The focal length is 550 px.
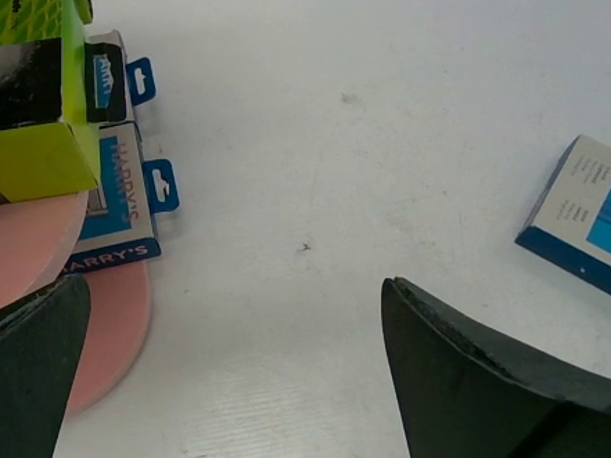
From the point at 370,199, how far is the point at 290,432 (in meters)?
0.21

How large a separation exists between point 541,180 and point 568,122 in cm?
8.0

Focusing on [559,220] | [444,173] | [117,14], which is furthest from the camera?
[117,14]

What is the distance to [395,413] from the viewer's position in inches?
16.14

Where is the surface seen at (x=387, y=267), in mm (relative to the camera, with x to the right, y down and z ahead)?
(67, 32, 465)

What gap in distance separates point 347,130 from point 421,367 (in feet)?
1.41

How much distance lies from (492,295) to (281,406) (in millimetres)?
193

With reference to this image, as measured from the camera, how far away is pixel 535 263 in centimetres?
47.5

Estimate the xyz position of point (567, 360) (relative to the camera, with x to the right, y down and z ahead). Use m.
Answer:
(0.201, 0.101, 0.437)

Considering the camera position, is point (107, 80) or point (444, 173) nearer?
point (107, 80)

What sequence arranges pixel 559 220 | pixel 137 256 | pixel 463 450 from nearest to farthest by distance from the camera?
pixel 463 450 < pixel 137 256 < pixel 559 220

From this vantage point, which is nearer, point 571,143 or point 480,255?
point 480,255

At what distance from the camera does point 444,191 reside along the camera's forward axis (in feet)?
1.65

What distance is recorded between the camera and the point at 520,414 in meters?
0.08

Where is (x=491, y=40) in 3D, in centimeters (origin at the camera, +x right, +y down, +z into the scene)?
(19.7, -20.1, 59.6)

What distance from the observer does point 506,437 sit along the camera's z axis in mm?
80

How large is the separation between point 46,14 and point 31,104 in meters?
0.05

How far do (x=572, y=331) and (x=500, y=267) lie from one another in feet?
0.23

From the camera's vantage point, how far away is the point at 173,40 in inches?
22.64

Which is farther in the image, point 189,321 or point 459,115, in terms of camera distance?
point 459,115

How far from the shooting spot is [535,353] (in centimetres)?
9.6

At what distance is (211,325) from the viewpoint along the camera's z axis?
43.2cm

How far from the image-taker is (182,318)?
17.03 inches
